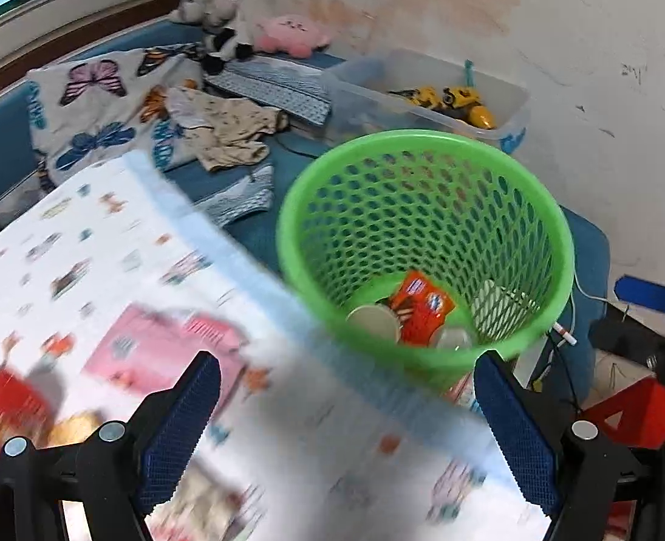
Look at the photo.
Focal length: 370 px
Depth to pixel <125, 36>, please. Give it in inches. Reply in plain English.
That's 38 inches.

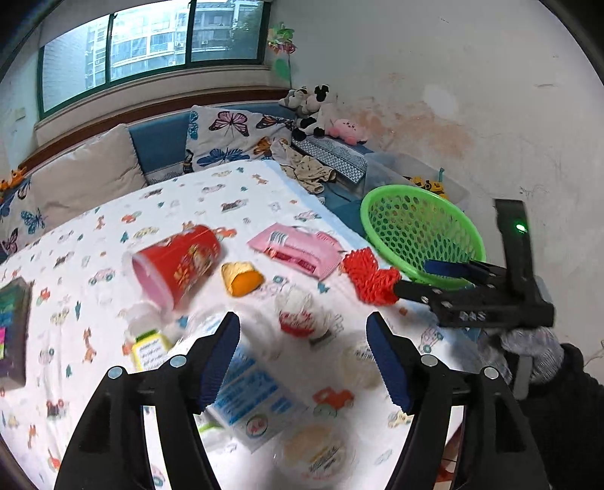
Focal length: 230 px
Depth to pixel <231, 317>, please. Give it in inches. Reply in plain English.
That's 4 inches.

